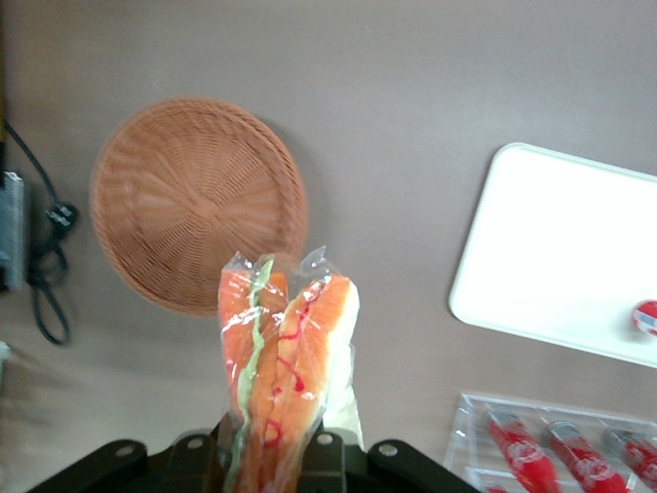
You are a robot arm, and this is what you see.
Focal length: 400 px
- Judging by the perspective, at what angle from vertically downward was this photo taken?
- 11°
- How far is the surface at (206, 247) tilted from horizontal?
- 2°
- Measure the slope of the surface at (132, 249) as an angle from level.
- 52°
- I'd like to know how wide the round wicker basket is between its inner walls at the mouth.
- 27.1 cm
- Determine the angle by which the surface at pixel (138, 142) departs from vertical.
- 45°
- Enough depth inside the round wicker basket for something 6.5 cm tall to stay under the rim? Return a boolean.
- False
